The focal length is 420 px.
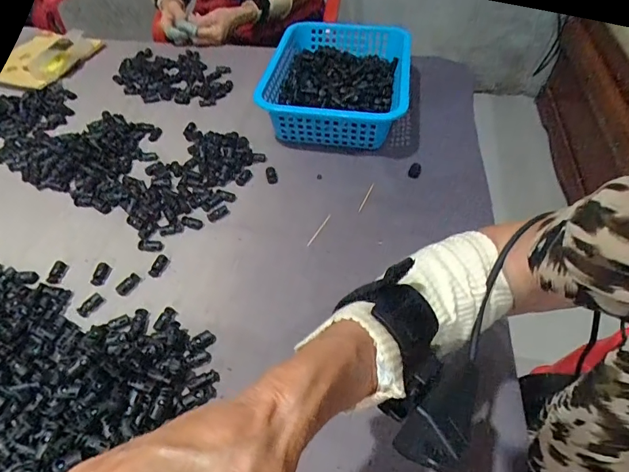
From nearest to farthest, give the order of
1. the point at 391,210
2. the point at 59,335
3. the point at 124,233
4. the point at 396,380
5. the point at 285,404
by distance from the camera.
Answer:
the point at 285,404, the point at 396,380, the point at 59,335, the point at 124,233, the point at 391,210

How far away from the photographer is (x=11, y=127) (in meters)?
0.680

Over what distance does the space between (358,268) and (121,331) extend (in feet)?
0.883

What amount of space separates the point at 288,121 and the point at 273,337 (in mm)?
324

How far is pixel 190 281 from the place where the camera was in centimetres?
48.1

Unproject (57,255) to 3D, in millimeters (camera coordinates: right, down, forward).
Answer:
(-307, 24, 502)

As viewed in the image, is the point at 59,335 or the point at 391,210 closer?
the point at 59,335

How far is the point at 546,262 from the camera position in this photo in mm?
252

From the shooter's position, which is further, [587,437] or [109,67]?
[109,67]

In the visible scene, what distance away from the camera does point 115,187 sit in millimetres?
574

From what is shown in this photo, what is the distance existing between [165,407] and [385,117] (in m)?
0.443

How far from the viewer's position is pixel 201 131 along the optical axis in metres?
0.665

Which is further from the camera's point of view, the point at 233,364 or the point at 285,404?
the point at 233,364

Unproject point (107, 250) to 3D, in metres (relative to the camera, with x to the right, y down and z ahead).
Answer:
(-0.251, 0.017, 0.509)

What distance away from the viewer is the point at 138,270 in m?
0.490

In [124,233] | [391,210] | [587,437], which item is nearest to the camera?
[587,437]

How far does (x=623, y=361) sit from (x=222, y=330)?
0.339m

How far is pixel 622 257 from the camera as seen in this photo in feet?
0.704

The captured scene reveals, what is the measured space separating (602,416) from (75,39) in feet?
3.373

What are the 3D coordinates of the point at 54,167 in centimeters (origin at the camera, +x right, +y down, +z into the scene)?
(-37.4, -9.9, 60.4)

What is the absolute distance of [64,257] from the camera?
1.643ft

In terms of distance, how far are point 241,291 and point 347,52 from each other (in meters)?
0.499

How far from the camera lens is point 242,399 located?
0.166m
